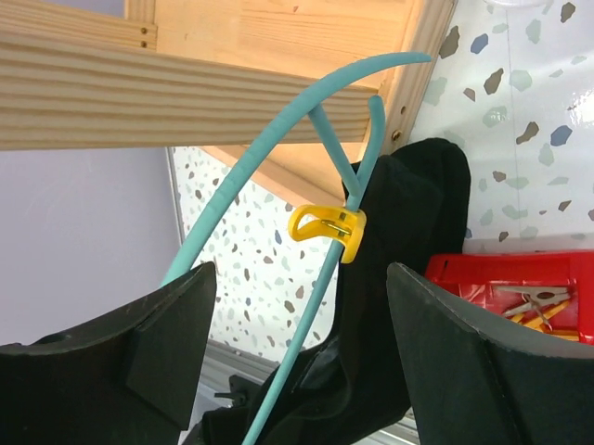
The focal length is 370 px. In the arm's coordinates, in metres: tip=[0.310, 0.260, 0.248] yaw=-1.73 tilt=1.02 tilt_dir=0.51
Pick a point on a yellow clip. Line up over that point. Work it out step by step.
Yellow clip: at (341, 224)
Spot straight below the gripper: (495, 222)
Error right in the image ≈ -0.010 m
Error up in the image ≈ 0.016 m
Image right, in the arm's axes = (cos(yaw), sin(yaw)) = (cos(-1.73), sin(-1.73)) = (-0.159, -0.987)
Image up, in the arm's axes = (-sin(yaw), cos(yaw)) = (0.987, -0.159)
Move = error right × image right + error up × image up = -0.010 × (-0.159, -0.987) + 0.016 × (0.987, -0.159) = (0.017, 0.007) m
Goal = tip + move = (0.310, 0.260) + (0.017, 0.007) = (0.327, 0.267) m
Distance to move = √(0.017² + 0.007²) = 0.018 m
Already lined up (within 0.02 m)? 0.018 < 0.02, so yes
